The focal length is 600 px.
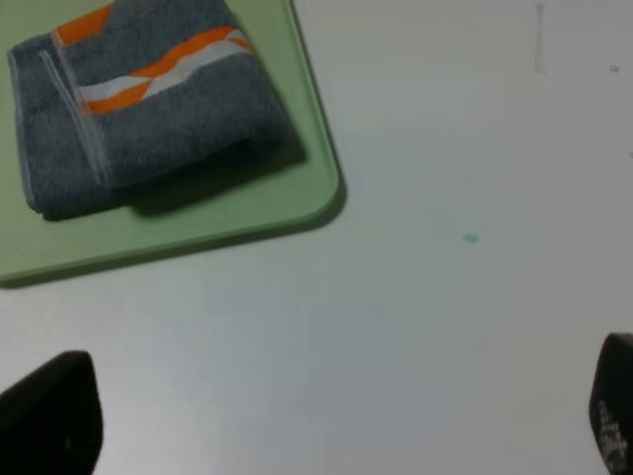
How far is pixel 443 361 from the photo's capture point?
1.208ft

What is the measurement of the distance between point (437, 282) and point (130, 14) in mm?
322

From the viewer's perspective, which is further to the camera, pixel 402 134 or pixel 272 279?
pixel 402 134

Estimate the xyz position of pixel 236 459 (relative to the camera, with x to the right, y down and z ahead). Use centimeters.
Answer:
(-4.5, 12.7, 34.3)

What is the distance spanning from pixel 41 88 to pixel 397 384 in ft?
1.126

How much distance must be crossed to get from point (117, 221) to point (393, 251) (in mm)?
196

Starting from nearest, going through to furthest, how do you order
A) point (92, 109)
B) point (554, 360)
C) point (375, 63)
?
point (554, 360) < point (92, 109) < point (375, 63)

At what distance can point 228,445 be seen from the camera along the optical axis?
34.7 centimetres

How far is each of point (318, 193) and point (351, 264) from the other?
0.203ft

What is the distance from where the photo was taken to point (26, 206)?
1.437 feet

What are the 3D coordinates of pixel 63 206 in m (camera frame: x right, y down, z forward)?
(-0.175, -0.020, 0.421)

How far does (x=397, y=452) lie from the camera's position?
34.1 cm

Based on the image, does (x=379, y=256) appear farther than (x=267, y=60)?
No

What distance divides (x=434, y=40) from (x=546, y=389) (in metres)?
0.304

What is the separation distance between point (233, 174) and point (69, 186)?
0.372 feet

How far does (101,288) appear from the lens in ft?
1.322

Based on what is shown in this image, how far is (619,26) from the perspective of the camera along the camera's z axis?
516 millimetres

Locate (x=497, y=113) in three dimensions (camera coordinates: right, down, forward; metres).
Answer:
(0.141, -0.094, 0.471)

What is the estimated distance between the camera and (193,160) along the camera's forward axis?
41.0 centimetres

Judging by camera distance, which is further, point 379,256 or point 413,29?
point 413,29

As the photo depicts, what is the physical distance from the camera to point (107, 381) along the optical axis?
369 millimetres

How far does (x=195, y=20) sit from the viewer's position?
1.551ft

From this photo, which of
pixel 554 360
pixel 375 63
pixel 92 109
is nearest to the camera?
pixel 554 360
